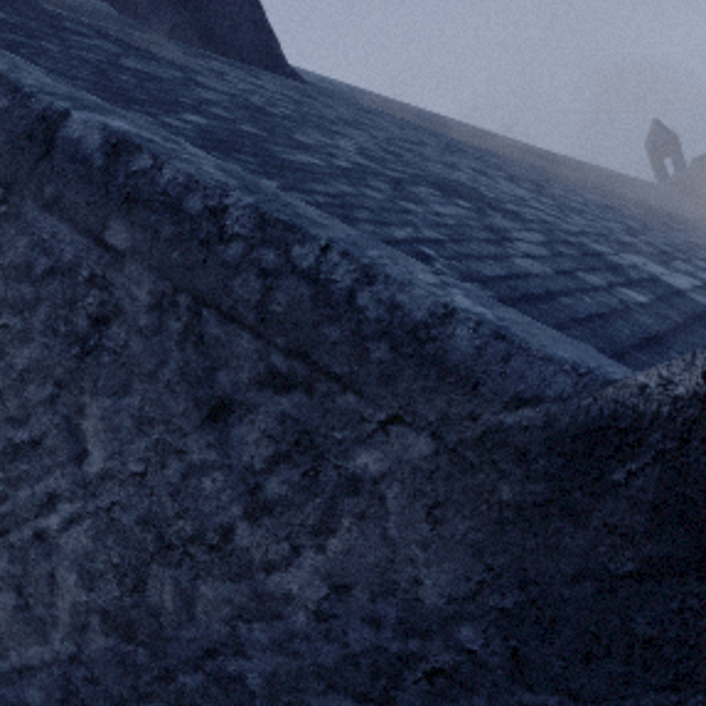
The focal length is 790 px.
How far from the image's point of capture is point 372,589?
223cm

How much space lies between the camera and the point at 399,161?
268 inches

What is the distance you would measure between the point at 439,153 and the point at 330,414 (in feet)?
22.8

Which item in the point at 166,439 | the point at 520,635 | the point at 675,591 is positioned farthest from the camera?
the point at 166,439

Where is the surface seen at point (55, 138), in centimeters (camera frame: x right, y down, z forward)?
(-92, -68, 282)

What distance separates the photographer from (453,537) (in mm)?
2039

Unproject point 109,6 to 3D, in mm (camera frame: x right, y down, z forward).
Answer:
(-2861, -4255, 10741)

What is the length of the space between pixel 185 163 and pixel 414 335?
1004 millimetres

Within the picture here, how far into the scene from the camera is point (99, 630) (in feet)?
9.91

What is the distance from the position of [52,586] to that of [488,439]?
1.99m

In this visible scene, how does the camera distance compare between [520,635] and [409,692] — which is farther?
[409,692]

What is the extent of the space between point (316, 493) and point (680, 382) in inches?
43.1

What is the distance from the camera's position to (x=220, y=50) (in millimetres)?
10536

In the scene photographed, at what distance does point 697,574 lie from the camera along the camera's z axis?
1.65 meters

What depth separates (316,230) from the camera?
7.76ft

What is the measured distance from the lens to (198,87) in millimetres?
6376

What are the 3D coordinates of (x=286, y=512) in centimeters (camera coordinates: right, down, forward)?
(-18, 47, 238)

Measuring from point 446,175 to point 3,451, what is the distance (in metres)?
4.84

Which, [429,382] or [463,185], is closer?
[429,382]

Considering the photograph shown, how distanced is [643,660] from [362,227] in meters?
2.59

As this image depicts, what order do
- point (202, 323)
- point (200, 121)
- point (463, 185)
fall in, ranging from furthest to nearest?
1. point (463, 185)
2. point (200, 121)
3. point (202, 323)

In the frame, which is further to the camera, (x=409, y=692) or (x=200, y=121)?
(x=200, y=121)

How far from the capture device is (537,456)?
5.98ft
